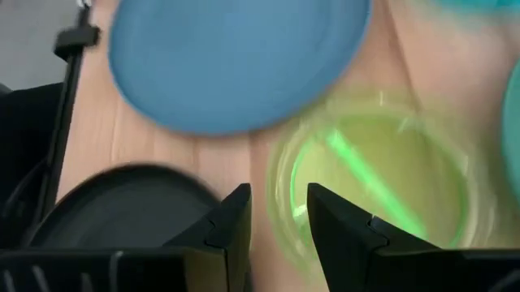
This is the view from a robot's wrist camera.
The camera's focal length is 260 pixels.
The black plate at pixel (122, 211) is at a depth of 0.22 meters.
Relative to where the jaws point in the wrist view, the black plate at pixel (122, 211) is 0.07 meters down.
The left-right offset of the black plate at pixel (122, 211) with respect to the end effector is 0.13 meters left.
